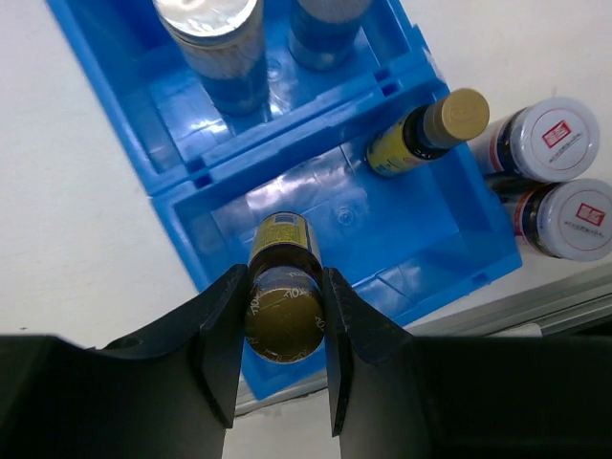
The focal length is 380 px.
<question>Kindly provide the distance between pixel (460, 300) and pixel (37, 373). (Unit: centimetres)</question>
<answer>38.5 cm.</answer>
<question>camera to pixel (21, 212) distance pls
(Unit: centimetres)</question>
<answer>34.3 cm.</answer>
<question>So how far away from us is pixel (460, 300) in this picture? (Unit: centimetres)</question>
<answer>36.8 cm.</answer>
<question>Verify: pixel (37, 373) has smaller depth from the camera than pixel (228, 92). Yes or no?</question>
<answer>Yes.</answer>
